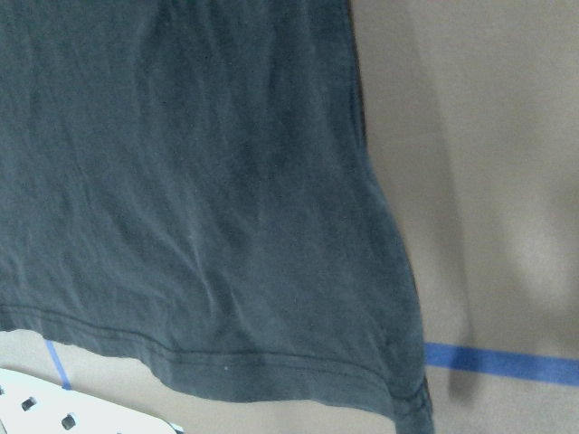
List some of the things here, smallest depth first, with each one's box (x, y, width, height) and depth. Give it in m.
dark gray t-shirt: [0, 0, 433, 434]; 0.182 m
white perforated plastic basket: [0, 369, 184, 65]; 0.339 m

